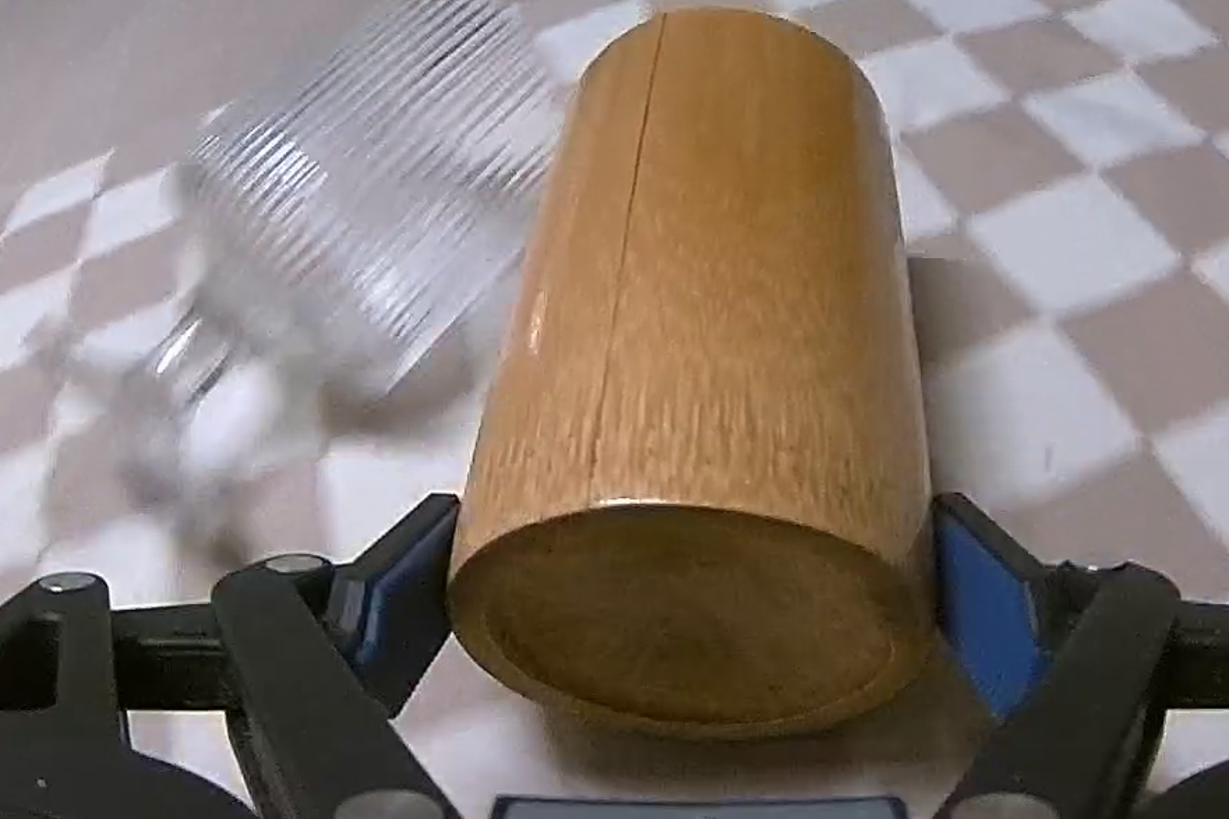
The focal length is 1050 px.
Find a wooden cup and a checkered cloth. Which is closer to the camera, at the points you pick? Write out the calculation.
Wooden cup: pixel (695, 535), depth: about 11.8 cm
Checkered cloth: pixel (1090, 50), depth: about 29.4 cm
Compare the depths: 11.8 < 29.4
Answer: wooden cup
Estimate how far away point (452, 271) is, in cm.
22.7
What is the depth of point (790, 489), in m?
0.12
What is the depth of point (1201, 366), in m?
0.20
